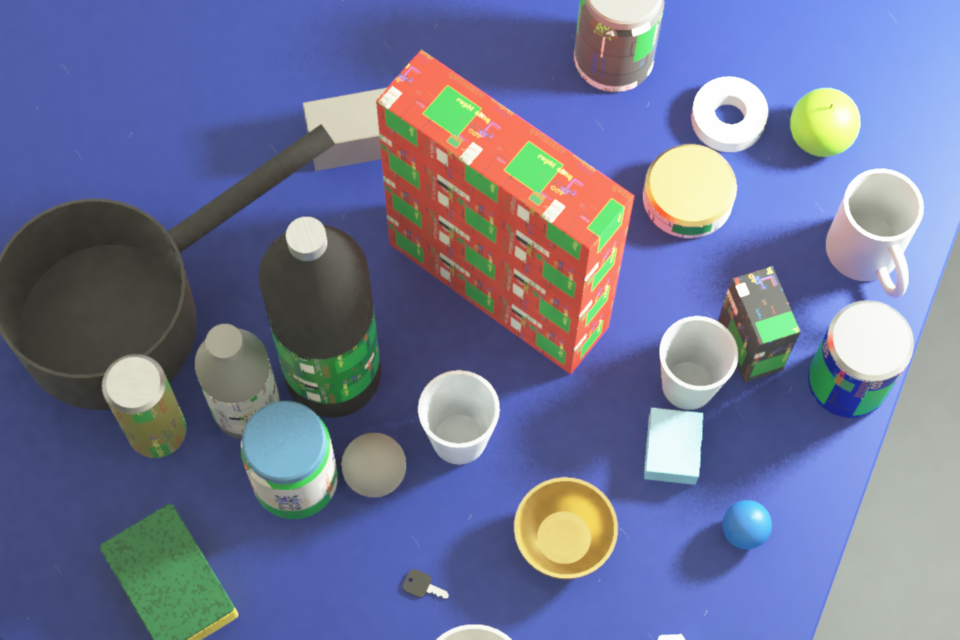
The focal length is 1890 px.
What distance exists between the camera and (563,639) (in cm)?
163.7

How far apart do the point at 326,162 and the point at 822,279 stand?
0.478m

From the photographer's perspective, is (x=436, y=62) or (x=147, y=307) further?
(x=147, y=307)

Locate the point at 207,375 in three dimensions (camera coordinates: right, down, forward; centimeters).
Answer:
(-22.9, 4.7, 158.4)

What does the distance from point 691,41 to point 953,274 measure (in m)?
1.020

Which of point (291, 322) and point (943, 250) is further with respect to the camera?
point (943, 250)

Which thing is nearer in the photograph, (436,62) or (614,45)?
(436,62)

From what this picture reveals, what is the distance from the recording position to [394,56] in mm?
1843

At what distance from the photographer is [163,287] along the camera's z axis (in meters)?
1.750

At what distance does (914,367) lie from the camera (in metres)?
2.677

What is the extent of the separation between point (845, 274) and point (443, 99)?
0.470m

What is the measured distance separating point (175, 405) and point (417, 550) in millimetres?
247

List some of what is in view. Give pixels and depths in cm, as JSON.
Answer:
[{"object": "mug", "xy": [879, 216], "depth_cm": 177.7}]

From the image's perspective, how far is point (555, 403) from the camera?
5.628ft

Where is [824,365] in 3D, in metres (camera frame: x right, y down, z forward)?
(0.301, 0.040, 1.651)

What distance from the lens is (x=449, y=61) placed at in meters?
1.842

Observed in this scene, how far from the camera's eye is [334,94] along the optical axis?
182.8 cm

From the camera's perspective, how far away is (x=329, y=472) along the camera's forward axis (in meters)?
1.619
